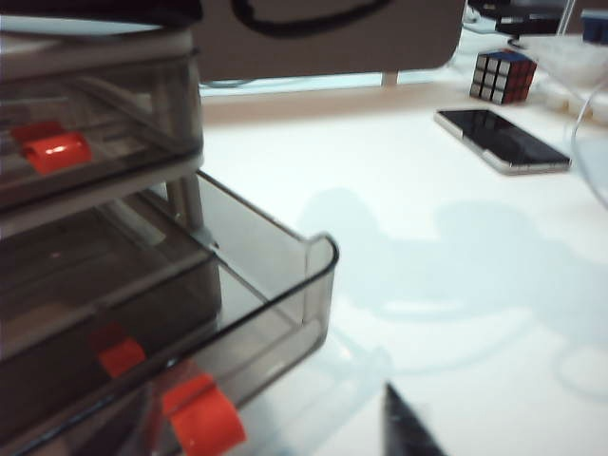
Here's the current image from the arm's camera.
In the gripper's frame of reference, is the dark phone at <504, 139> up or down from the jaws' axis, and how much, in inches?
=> Move 2.3 in down.
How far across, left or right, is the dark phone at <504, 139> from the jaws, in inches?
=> Something like 8.3 in right.
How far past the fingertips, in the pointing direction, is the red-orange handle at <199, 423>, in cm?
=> Close to 1.2 cm.
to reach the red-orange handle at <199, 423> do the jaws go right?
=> No.
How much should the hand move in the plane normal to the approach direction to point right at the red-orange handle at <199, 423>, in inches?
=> Shift 0.8 in left and 0.9 in down.
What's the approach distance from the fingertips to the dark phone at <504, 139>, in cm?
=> 38.5 cm or so.
